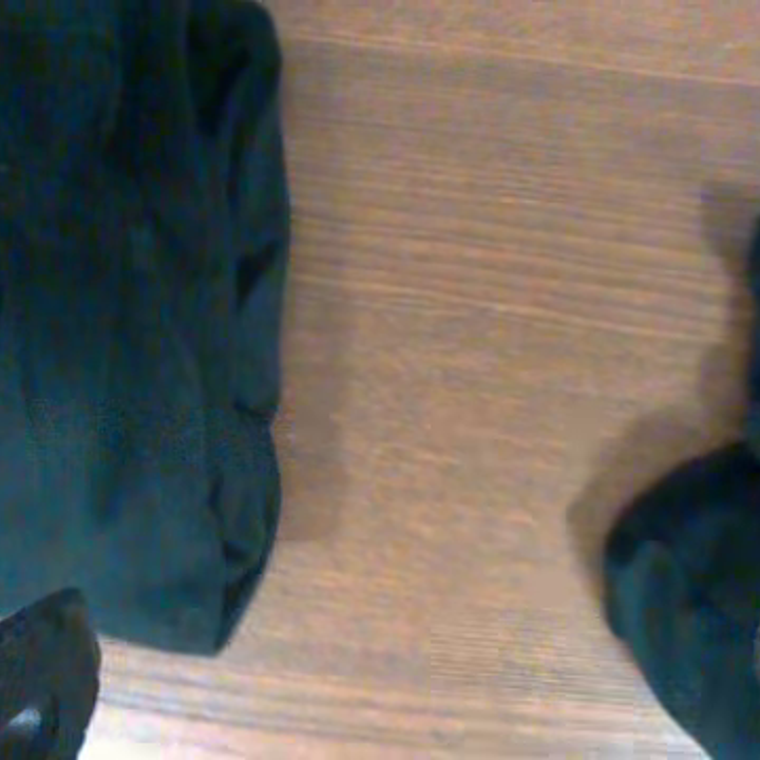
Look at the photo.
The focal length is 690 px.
fingertips—the folded dark garment at column 11, row 317 distance?
Answer:
The folded dark garment at column 11, row 317 is located 148 mm from the end effector's fingertips.
